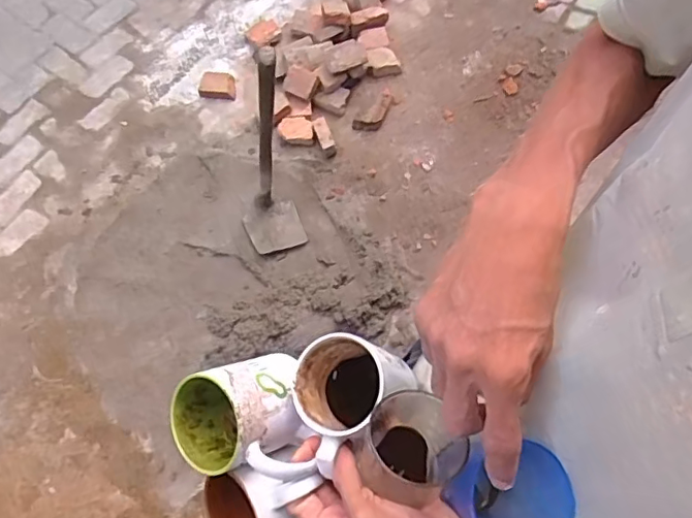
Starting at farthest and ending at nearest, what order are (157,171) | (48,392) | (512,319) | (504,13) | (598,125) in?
1. (504,13)
2. (157,171)
3. (48,392)
4. (598,125)
5. (512,319)

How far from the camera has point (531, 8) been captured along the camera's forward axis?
2.18 m

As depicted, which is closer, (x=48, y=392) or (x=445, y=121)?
(x=48, y=392)

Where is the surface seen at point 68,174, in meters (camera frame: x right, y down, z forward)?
(-0.938, -0.285, 1.956)

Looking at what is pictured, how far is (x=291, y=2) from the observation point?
224.6 centimetres

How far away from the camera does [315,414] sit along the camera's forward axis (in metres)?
0.48

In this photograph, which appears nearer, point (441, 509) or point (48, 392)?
point (441, 509)

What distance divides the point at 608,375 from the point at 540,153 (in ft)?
0.51

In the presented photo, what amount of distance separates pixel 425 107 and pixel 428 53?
25.2cm

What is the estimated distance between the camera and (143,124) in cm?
204.6

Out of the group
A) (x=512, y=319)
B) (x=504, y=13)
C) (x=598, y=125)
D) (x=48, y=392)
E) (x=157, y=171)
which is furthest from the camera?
(x=504, y=13)

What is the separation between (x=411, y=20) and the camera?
2193 mm

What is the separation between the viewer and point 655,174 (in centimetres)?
31.7

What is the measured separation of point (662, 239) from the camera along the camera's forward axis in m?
0.29

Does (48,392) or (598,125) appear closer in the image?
(598,125)

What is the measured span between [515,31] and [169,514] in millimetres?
1986

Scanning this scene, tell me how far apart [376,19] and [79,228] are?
128.5 centimetres

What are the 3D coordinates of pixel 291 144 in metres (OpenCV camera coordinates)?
(-0.183, -0.386, 1.954)

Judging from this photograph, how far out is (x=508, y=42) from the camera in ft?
7.01

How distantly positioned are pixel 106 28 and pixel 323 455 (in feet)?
7.40

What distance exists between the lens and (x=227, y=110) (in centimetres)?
208.4

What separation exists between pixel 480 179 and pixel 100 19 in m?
1.59

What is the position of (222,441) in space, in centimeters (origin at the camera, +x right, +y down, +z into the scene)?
(-10.8, 15.9, 50.6)
